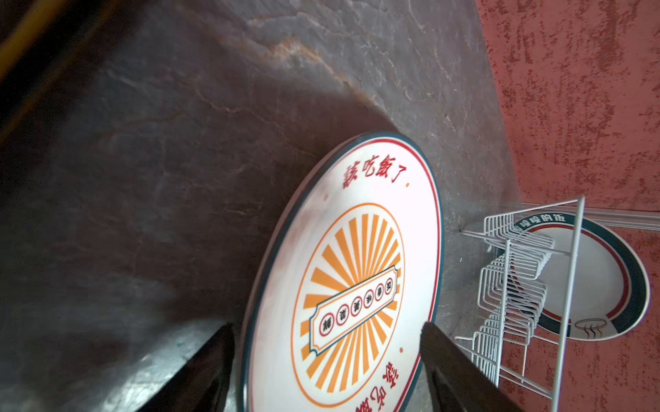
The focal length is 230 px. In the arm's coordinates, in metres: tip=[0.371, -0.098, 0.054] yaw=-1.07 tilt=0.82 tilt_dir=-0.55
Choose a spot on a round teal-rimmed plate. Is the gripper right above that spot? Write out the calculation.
Round teal-rimmed plate: at (342, 304)
Going straight down, the gripper lands at: (287, 311)
Error right in the picture ≈ 0.044 m
Error up in the picture ≈ -0.014 m, after correcting for the viewing angle (in raw pixels, the point is above the landing spot)
Picture right, in the arm's axes = (cos(yaw), sin(yaw)) = (cos(-1.07), sin(-1.07)) = (0.480, -0.877)
Picture up, in the arm's axes = (-sin(yaw), cos(yaw)) = (0.877, 0.480)
Move = error right × picture right + error up × picture up = 0.044 × (0.480, -0.877) + (-0.014) × (0.877, 0.480) = (0.009, -0.045) m
Goal = tip + move = (0.371, -0.098) + (0.009, -0.045) = (0.380, -0.143) m
Length of the move = √(0.009² + (-0.045)²) = 0.046 m
Lined up (within 0.02 m)? 0.046 ≥ 0.02, so no
